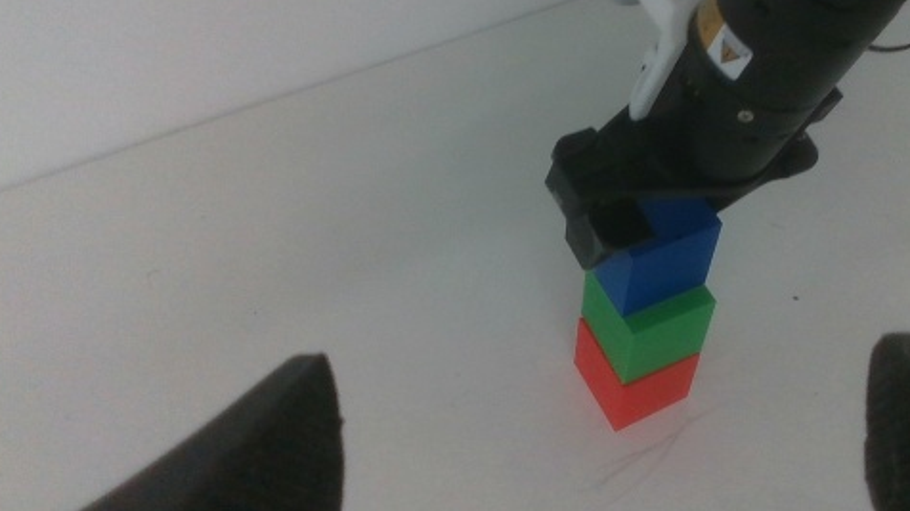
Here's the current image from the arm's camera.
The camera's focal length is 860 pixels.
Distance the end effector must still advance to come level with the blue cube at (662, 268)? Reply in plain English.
Estimated 0.271 metres.

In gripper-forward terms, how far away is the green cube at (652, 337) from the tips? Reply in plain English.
Close to 0.280 metres.

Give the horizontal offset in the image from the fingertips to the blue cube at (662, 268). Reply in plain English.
It comes to 0.034 metres right.

